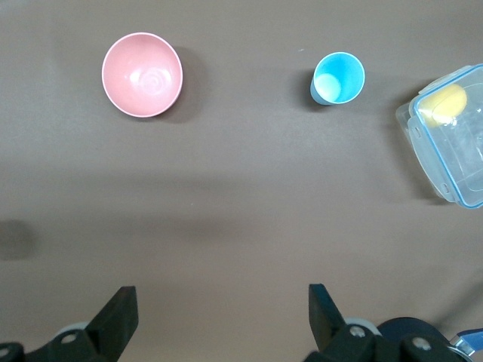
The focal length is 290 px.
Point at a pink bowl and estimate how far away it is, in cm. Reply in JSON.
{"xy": [142, 74], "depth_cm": 51.4}
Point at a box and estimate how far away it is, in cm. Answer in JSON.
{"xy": [449, 151], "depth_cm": 47.1}
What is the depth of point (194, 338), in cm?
58.1
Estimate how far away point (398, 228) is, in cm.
53.8
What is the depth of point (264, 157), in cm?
53.2
